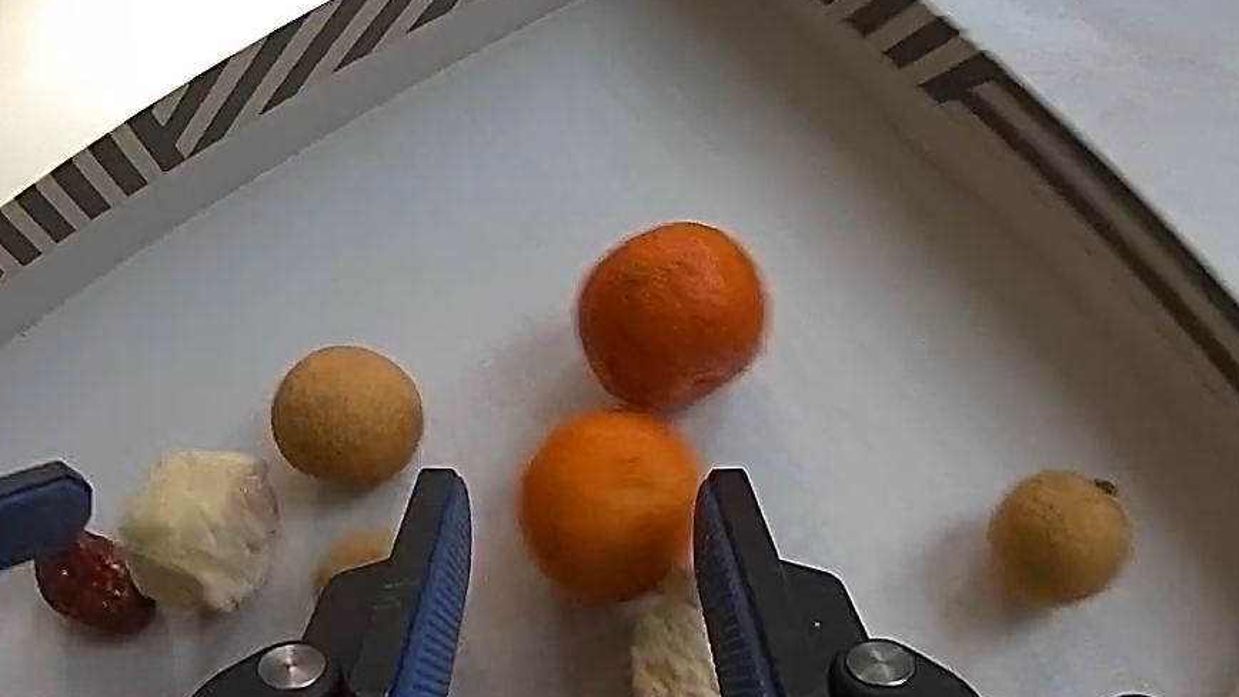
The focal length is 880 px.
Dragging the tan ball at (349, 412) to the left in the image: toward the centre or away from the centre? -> away from the centre
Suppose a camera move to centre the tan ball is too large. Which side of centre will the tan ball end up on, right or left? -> right
